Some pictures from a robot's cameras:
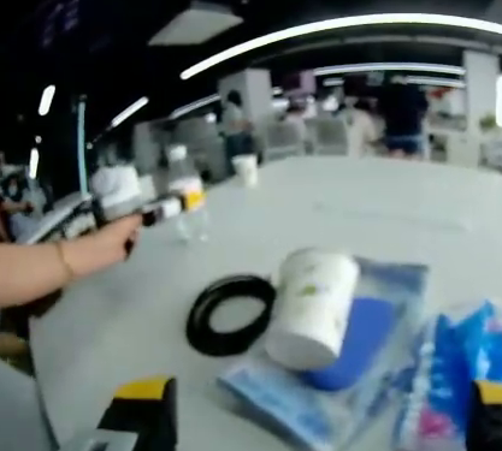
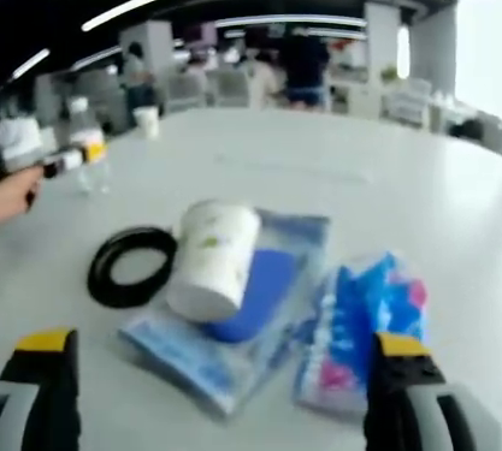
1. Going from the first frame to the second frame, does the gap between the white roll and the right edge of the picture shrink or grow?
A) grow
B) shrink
A
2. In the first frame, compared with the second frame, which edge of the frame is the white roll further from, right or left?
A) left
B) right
A
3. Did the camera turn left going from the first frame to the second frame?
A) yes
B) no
B
